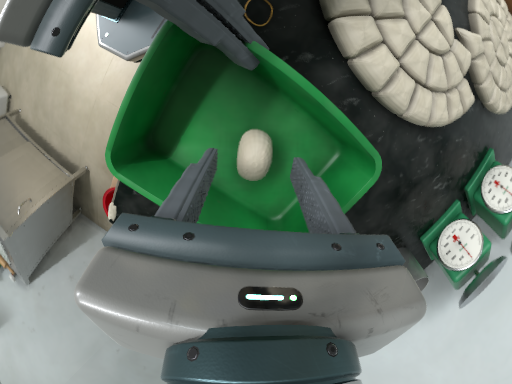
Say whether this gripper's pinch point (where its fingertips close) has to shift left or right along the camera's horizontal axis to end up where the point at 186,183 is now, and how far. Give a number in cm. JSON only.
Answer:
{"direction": "left", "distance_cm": 4.4}

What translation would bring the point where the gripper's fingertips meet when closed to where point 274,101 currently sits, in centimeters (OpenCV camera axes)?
(2.2, -7.4, 0.9)

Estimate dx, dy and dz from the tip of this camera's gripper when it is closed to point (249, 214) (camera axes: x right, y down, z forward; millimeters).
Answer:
(-8, 60, 68)

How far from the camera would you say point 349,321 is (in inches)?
1.82

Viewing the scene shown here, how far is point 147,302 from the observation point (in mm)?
44

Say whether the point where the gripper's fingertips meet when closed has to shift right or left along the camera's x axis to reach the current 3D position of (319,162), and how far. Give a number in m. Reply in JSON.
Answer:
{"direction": "right", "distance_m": 0.085}

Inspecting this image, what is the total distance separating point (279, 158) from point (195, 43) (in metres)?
0.170

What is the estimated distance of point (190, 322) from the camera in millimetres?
43

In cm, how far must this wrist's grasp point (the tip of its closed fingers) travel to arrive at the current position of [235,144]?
5.0

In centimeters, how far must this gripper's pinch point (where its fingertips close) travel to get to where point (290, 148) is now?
6.3

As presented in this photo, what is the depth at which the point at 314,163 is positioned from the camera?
25.5cm

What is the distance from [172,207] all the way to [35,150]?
5.921 feet

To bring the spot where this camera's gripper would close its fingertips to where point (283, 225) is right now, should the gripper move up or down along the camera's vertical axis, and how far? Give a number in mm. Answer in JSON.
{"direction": "down", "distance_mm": 77}

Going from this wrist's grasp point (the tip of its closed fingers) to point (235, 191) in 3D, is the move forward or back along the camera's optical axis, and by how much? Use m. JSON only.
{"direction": "forward", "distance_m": 0.067}

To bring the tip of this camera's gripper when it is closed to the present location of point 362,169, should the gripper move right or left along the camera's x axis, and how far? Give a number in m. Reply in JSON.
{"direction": "right", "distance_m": 0.119}

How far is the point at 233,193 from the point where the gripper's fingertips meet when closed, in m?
0.080

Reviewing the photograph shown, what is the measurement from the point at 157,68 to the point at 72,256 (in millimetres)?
1789

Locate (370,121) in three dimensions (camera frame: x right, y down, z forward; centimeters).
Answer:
(15.3, -9.4, 22.8)

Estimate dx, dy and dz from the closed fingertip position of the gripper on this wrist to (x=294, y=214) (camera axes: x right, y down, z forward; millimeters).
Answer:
(54, 60, 64)

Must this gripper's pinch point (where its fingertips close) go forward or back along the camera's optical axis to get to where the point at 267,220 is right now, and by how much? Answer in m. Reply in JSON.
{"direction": "forward", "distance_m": 0.085}
